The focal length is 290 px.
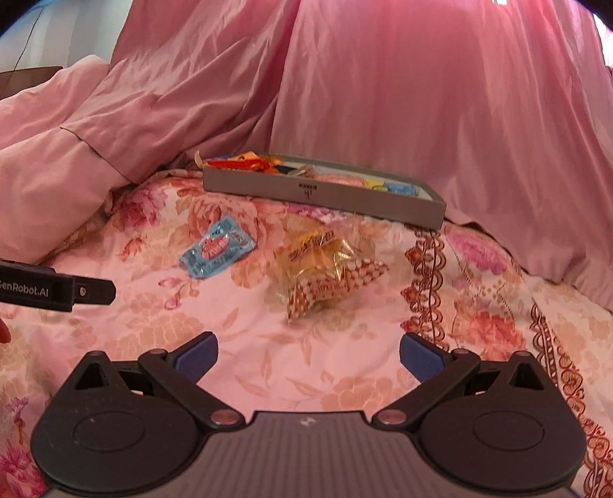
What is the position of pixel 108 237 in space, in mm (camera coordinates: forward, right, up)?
(345, -300, 44)

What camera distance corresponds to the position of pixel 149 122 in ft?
1.242

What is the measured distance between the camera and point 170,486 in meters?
0.033

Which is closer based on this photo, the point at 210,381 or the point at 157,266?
the point at 210,381

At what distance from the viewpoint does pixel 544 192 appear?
0.418 meters

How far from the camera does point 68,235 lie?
0.970ft

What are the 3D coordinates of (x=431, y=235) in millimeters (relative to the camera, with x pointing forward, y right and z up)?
(330, 151, 39)

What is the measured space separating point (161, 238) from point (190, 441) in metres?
0.371

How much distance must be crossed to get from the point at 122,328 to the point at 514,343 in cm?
40.8

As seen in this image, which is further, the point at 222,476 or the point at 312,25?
the point at 312,25

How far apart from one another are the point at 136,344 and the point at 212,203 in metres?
0.221

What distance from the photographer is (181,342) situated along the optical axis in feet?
0.732

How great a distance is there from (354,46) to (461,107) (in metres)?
0.260

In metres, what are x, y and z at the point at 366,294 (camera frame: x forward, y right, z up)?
(0.307, 0.062, -0.030)

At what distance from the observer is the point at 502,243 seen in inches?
17.07

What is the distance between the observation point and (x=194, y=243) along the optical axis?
346 mm

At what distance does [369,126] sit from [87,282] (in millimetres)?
538

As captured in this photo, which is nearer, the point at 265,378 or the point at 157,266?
the point at 265,378

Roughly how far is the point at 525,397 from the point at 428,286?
27.3 cm

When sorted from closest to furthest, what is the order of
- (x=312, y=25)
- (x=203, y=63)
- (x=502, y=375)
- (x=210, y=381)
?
(x=502, y=375) → (x=210, y=381) → (x=312, y=25) → (x=203, y=63)

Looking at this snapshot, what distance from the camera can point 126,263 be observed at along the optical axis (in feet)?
1.028

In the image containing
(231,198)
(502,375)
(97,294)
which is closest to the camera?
(502,375)

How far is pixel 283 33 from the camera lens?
450mm
